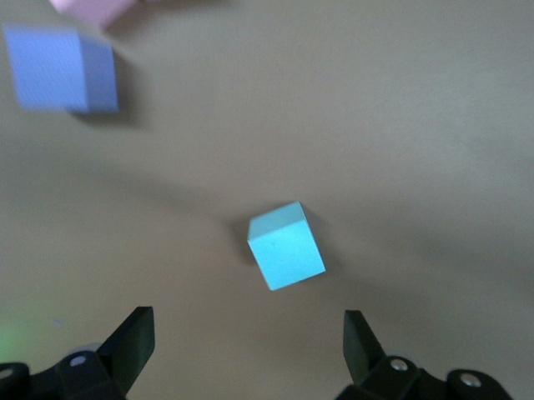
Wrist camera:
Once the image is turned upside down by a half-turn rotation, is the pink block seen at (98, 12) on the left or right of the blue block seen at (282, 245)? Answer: right
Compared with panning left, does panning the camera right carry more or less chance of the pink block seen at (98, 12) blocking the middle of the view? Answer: less
